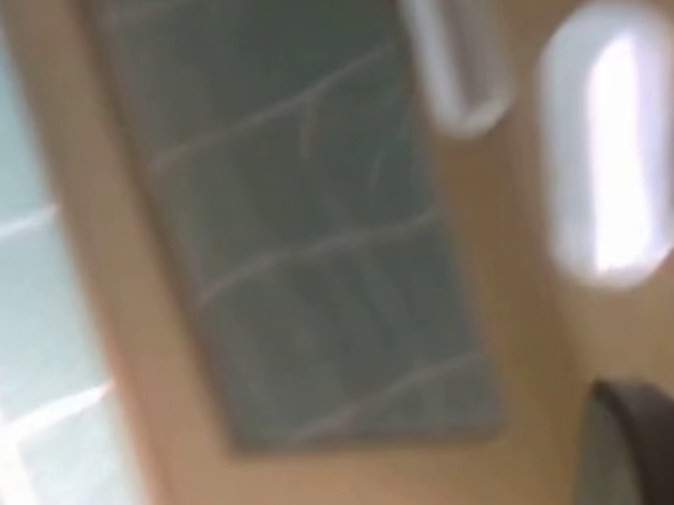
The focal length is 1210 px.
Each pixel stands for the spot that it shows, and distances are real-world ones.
[INFO] the point at (65,301) → the point at (73,421) length: 0.03 m
[INFO] lens-to-point at (65,301) distance: 0.29 m
[INFO] Euclidean distance the point at (75,295) to the point at (127,421): 0.03 m
[INFO] the point at (75,295) observed depth: 0.29 m
[INFO] the point at (127,421) depth: 0.30 m
